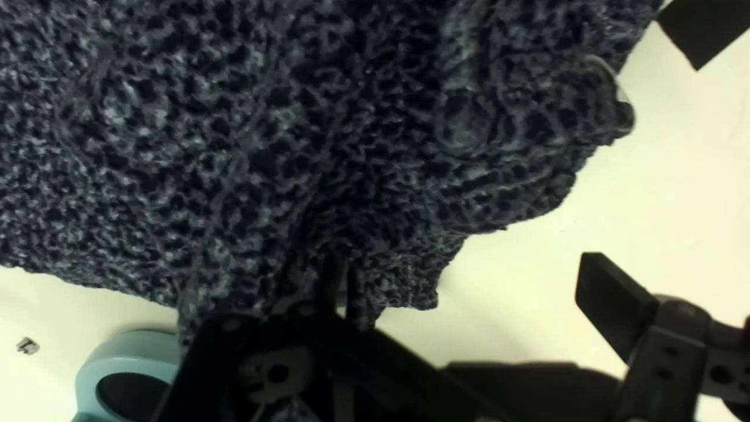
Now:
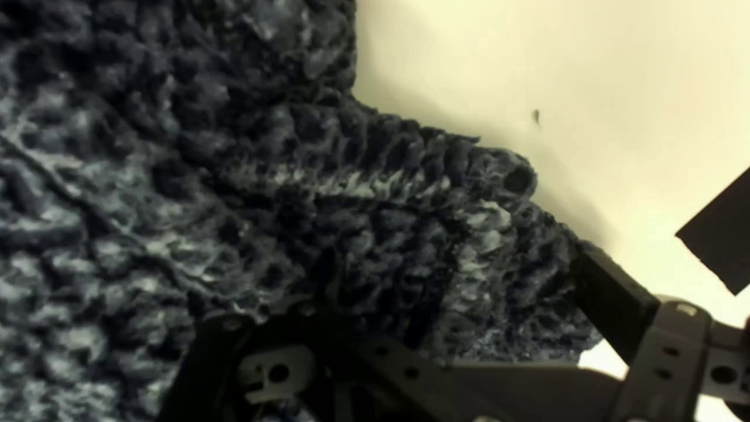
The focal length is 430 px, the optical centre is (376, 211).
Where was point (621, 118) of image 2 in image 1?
out of view
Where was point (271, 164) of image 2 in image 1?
out of view
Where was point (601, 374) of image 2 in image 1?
on the gripper
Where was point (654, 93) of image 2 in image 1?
out of view
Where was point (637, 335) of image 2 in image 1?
on the gripper
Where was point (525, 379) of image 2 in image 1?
on the gripper
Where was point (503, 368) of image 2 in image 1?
on the gripper
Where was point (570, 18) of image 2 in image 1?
out of view
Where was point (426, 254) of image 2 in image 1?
[476, 5]
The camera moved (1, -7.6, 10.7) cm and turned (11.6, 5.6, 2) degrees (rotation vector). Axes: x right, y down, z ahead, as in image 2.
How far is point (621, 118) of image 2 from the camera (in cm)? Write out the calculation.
In image 1: out of view, so can't triangulate
Depth ≈ 16.9 cm
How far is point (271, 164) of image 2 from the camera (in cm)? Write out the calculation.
In image 1: out of view, so can't triangulate
Depth ≈ 12.4 cm
